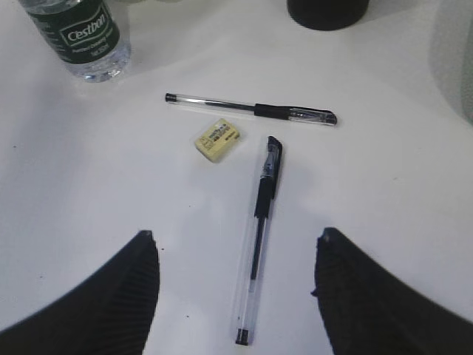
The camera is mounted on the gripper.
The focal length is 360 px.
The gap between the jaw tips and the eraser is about 0.177 meters.
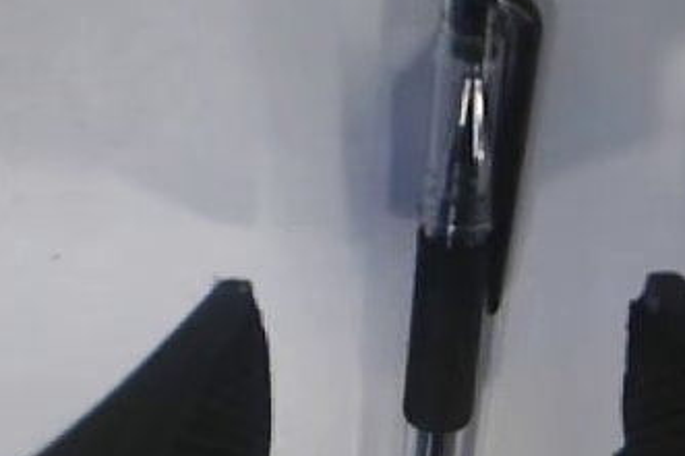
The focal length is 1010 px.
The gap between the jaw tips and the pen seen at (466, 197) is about 0.020 meters.
